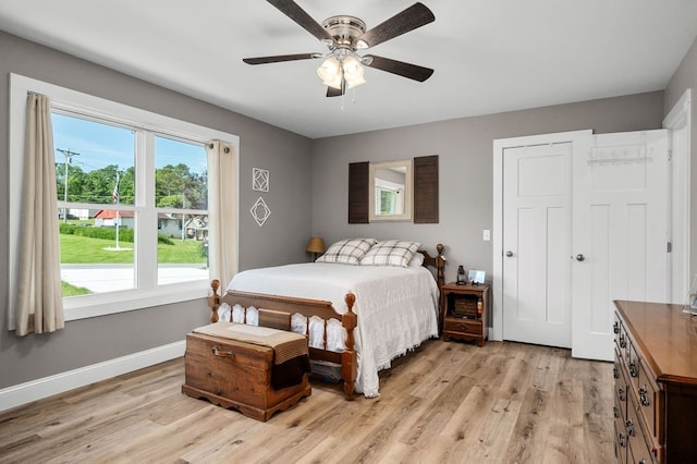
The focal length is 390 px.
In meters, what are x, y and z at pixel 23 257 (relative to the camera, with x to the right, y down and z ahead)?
(-2.17, 0.17, 2.61)

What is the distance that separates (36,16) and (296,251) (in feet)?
11.2

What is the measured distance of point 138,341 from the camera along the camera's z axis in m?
3.34

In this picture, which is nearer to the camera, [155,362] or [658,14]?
[658,14]

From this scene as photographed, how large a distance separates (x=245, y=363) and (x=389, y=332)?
3.99ft

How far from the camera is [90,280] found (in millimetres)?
3123

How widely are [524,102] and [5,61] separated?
423cm

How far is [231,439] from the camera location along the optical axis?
7.25 feet

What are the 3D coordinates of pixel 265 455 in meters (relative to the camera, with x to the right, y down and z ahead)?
(-0.43, 1.17, 2.04)

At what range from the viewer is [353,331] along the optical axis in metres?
2.74

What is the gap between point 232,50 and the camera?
2795mm

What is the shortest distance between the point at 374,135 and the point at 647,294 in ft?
10.9

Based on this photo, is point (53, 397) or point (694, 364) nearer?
point (694, 364)

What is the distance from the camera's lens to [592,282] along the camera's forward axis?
143 inches

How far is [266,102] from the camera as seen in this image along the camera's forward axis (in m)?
3.93

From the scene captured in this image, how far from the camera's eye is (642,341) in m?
1.33

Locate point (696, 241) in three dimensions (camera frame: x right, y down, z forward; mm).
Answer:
(2259, 60, 2537)

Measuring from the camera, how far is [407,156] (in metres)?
4.78

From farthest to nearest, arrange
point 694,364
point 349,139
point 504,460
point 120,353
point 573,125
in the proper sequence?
point 349,139 > point 573,125 > point 120,353 > point 504,460 > point 694,364

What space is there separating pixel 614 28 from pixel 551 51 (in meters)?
0.39

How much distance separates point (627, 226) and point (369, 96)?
8.58 feet

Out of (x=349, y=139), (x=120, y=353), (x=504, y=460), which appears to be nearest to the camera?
(x=504, y=460)
